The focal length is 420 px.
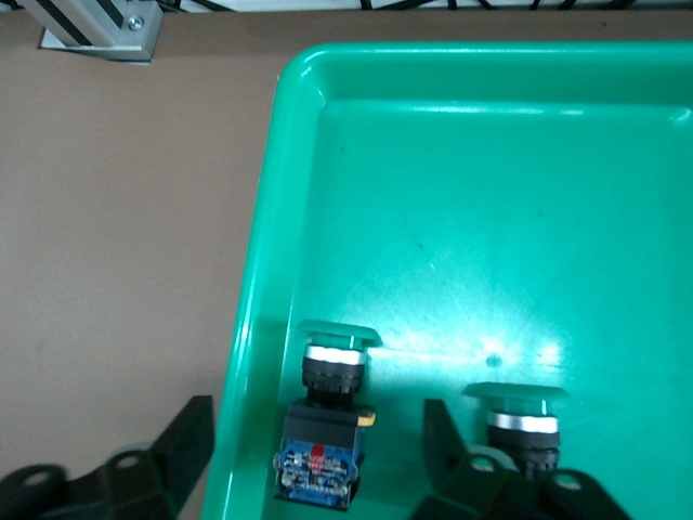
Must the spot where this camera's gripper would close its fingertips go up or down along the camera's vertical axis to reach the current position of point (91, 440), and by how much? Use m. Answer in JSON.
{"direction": "down", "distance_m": 0.036}

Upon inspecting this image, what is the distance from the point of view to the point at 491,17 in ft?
0.855

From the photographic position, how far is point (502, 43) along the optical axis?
21.9 centimetres

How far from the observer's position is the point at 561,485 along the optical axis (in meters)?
0.098

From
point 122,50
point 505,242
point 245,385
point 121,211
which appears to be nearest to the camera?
point 245,385

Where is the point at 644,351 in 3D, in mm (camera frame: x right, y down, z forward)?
(142, 43, 200)

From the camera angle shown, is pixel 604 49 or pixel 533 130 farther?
pixel 533 130

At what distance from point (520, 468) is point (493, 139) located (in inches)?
6.70

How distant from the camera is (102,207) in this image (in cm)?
26.0

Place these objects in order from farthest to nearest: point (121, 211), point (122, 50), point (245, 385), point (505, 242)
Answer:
point (122, 50)
point (121, 211)
point (505, 242)
point (245, 385)

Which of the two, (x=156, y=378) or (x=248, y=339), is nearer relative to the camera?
(x=248, y=339)

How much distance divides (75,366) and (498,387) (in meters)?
0.228

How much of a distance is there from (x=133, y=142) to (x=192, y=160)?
4.5 cm

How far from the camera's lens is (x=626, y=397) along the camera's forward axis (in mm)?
196

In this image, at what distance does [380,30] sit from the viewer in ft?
0.881

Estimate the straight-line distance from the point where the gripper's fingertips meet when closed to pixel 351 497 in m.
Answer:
0.049

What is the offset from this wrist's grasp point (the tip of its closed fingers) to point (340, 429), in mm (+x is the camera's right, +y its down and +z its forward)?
(7, 13, 17)

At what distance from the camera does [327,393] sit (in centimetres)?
19.0

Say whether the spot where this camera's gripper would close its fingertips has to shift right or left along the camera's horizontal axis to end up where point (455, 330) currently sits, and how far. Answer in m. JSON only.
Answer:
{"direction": "right", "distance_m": 0.065}

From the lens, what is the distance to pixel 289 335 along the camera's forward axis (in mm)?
223

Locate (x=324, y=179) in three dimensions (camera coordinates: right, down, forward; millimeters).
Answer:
(-15, -48, 246)

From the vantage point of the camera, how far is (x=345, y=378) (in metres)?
0.190

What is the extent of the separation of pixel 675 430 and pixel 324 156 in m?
0.223

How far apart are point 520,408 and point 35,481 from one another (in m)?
0.167

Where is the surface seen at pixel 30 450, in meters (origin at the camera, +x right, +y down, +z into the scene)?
(-0.173, 0.102, 0.225)

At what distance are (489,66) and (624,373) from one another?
17.0cm

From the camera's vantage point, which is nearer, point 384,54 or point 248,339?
point 248,339
